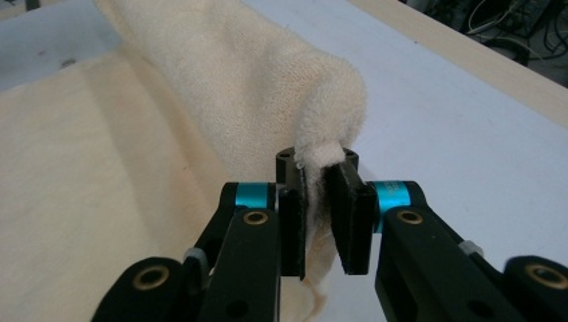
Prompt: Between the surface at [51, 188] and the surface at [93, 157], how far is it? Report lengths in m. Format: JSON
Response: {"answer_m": 0.038}

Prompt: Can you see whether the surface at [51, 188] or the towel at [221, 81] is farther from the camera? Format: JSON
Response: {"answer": "surface at [51, 188]"}

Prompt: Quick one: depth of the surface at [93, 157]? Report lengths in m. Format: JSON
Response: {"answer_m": 0.252}

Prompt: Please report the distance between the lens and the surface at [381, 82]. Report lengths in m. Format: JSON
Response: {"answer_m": 0.280}

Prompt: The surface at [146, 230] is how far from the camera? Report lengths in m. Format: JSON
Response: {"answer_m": 0.210}

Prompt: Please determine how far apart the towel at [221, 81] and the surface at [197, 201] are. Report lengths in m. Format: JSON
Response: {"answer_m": 0.096}

